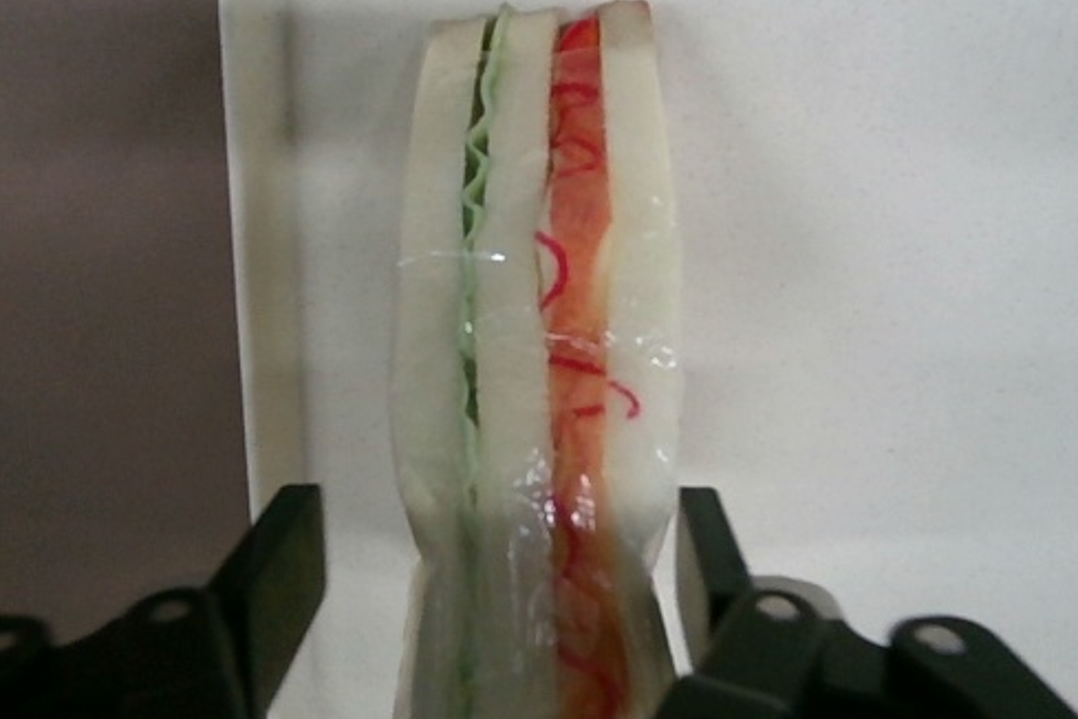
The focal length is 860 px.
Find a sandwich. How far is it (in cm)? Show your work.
Location: (539, 406)
Endpoints: (393, 380), (682, 380)
Size in pixels = 682 − 393 = 289 px
True size ≈ 5.0 cm
Distance = focal length × true size / size in pixels = 860 × 5.0 / 289 = 14.9 cm
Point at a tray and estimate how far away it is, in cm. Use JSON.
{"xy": [960, 144], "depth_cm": 19.7}
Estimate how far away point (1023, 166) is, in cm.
19.8
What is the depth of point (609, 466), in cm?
14.2
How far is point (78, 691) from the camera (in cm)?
10.4
